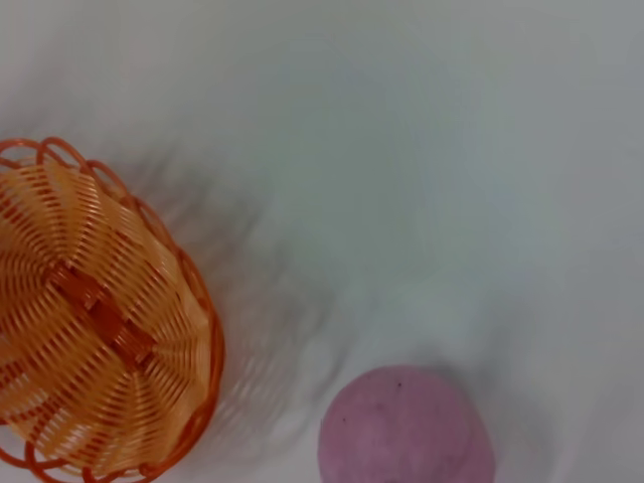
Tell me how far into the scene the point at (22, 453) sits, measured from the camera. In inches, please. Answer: Approximately 11.7 inches.
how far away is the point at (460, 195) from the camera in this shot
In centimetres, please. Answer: It's about 27.2 centimetres away.
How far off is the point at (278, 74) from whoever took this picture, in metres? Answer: I'd say 0.310 metres.
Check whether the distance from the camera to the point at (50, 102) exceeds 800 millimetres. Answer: No.
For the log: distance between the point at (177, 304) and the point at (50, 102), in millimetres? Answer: Looks like 150 millimetres.
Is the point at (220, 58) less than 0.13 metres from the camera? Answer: No.
